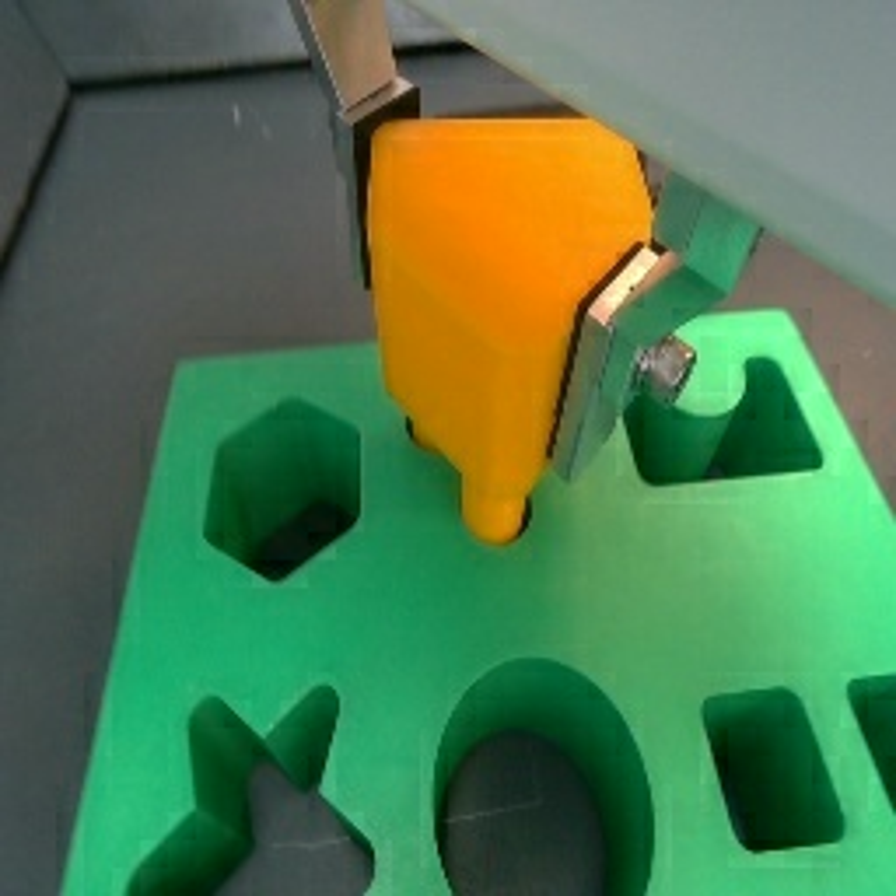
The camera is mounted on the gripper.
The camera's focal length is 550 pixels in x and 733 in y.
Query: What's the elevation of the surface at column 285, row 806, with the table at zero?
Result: approx. 16 mm
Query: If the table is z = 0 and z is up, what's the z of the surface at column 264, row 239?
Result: approx. 0 mm
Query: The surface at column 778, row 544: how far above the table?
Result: approx. 48 mm
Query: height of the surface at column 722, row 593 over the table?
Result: approx. 48 mm
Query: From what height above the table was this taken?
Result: approx. 191 mm
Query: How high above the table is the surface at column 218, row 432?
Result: approx. 48 mm
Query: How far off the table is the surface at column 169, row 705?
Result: approx. 49 mm
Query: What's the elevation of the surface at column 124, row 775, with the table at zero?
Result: approx. 49 mm
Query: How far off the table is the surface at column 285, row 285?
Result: approx. 0 mm
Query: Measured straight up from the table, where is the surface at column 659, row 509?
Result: approx. 48 mm
